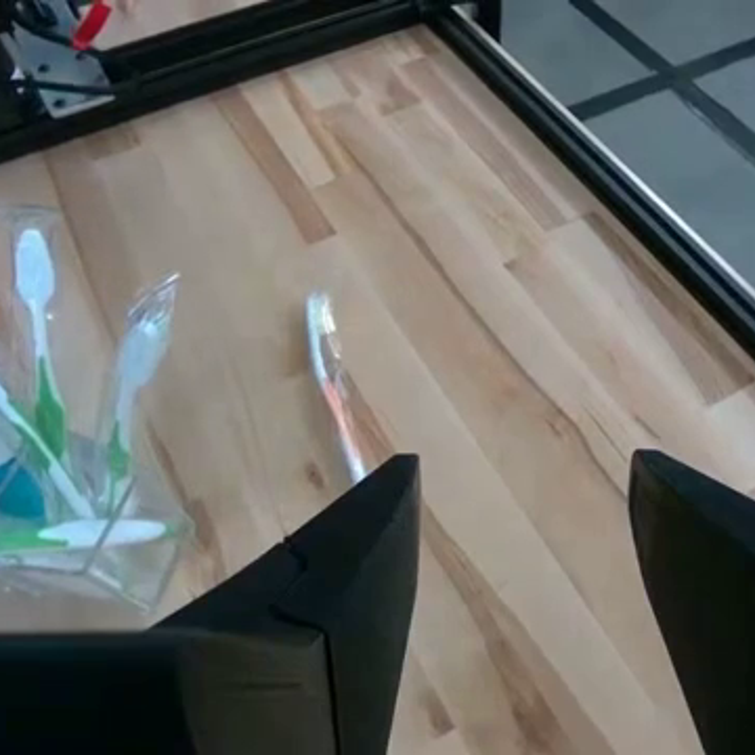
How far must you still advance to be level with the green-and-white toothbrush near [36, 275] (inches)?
7 inches

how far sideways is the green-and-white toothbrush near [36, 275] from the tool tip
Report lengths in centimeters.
19 centimeters left

